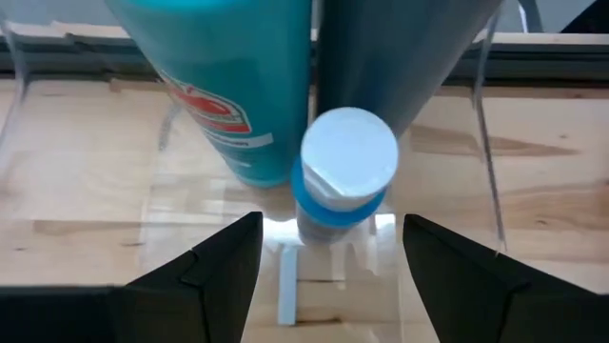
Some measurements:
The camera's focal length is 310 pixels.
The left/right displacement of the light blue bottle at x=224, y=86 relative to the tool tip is 3 cm to the left.
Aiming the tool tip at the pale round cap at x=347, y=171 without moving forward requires 0 cm to the right and 3 cm up.
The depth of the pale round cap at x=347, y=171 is 8 cm.
